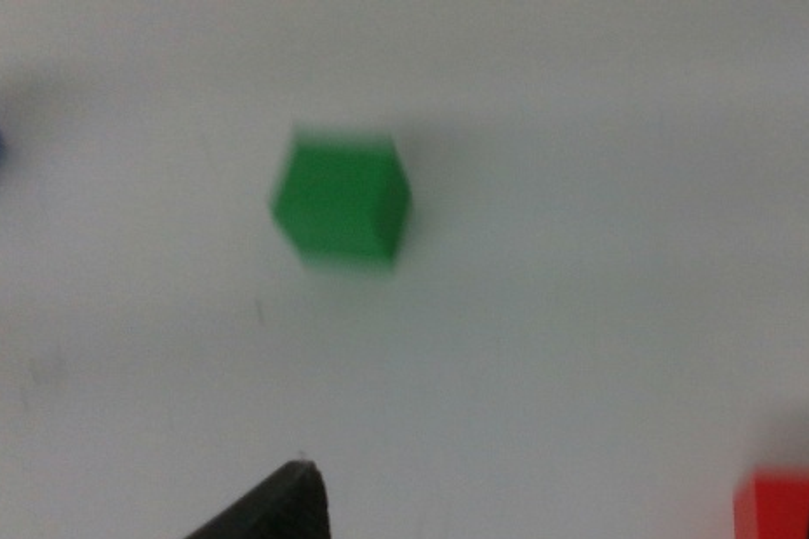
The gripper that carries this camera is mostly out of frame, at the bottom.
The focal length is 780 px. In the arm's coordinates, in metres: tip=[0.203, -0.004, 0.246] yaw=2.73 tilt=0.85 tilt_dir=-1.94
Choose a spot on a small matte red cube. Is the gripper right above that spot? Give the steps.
Small matte red cube: at (785, 534)
Going straight down, the gripper lands: below the picture
Error right in the picture ≈ 0.081 m
Error up in the picture ≈ 0.040 m
Picture right, in the arm's axes = (cos(yaw), sin(yaw)) = (cos(2.73), sin(2.73)) = (-0.916, 0.400)
Picture up, in the arm's axes = (-sin(yaw), cos(yaw)) = (-0.400, -0.916)
Move = error right × picture right + error up × picture up = 0.081 × (-0.916, 0.400) + 0.040 × (-0.400, -0.916) = (-0.090, -0.004) m
Target = tip + move = (0.203, -0.004) + (-0.090, -0.004) = (0.113, -0.008) m
Length of the move = √((-0.090)² + (-0.004)²) = 0.090 m
Lined up (within 0.02 m)? 0.090 ≥ 0.02, so no
